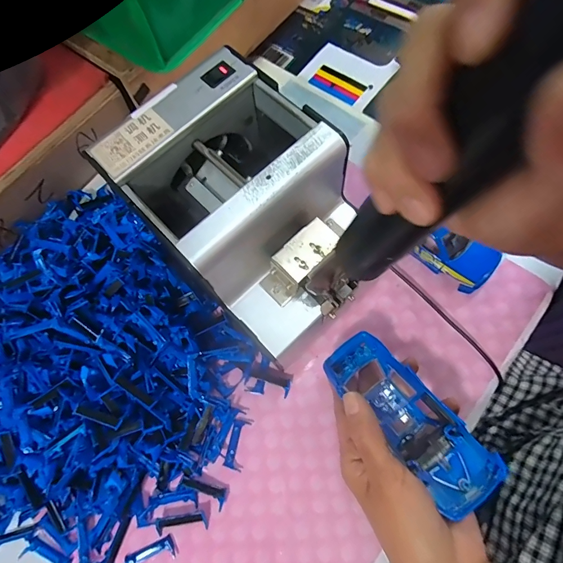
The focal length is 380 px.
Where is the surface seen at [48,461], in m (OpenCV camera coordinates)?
(-0.172, 0.133, 0.278)

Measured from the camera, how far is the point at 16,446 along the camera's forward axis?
0.930 ft

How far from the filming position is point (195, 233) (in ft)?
0.71

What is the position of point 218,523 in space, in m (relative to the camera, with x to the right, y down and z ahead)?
(-0.049, 0.190, 0.294)

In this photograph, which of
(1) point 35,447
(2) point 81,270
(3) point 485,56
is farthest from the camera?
(2) point 81,270

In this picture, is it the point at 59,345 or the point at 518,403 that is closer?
the point at 59,345

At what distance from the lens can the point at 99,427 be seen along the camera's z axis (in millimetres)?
288

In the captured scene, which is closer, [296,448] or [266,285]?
[266,285]

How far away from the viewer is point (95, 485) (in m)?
0.28

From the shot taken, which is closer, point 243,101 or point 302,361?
point 243,101

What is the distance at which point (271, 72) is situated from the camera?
442 millimetres

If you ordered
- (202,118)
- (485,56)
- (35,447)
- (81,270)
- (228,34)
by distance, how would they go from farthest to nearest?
(228,34), (81,270), (35,447), (202,118), (485,56)

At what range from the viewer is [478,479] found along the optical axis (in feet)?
0.81

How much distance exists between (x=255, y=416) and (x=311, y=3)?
490 mm

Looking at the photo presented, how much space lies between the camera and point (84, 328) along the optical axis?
0.30m

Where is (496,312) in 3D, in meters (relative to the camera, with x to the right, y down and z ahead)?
(0.191, 0.027, 0.335)

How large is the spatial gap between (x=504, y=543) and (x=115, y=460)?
1.128 ft

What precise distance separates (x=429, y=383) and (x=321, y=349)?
0.318 feet

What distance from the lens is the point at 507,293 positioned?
34.2 centimetres

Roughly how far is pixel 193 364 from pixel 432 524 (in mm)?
198

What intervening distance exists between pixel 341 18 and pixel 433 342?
1.306 ft

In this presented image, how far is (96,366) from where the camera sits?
0.985ft

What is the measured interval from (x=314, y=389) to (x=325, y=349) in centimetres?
3.5
